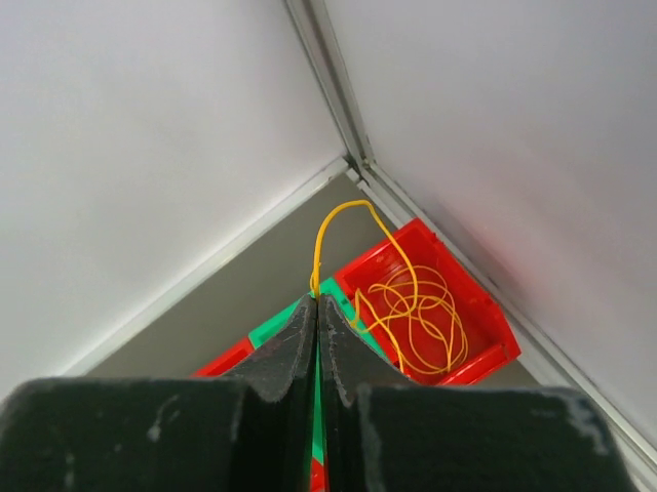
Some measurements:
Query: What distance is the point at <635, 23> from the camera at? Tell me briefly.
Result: 168 mm from the camera.
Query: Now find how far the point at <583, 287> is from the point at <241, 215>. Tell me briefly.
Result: Best guess: 451 mm.
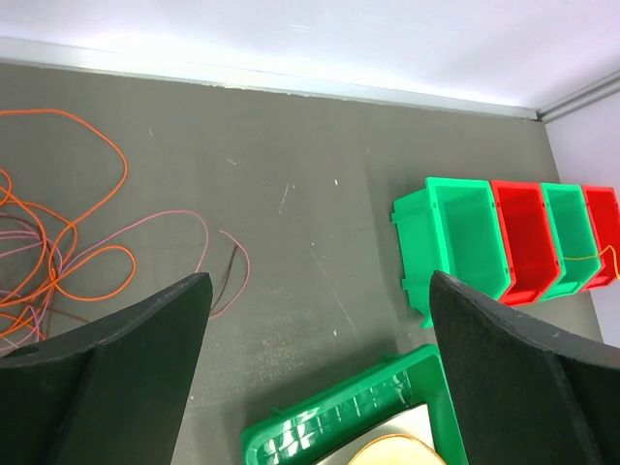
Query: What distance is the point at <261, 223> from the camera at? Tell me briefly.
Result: 424 mm from the camera.
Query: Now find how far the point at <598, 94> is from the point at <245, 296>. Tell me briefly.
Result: Best guess: 770 mm.
